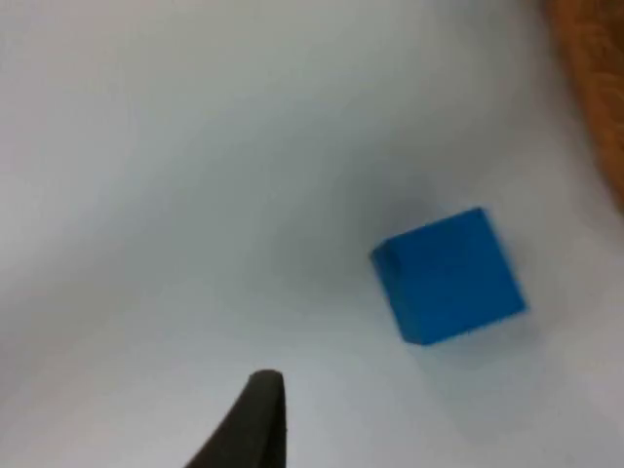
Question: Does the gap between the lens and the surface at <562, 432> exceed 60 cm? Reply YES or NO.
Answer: NO

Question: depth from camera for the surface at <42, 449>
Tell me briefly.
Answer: 27.8 cm from the camera.

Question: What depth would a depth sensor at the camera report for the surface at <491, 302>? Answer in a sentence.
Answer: That's 25.0 cm.

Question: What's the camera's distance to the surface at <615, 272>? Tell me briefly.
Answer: Estimated at 30.7 cm.

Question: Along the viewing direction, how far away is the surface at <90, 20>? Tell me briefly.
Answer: Depth: 30.5 cm.

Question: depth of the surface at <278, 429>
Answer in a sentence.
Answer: I'd say 9.3 cm.

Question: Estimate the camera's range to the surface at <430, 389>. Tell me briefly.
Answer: About 29.2 cm from the camera.

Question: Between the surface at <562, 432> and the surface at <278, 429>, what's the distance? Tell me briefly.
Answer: About 24.5 cm apart.

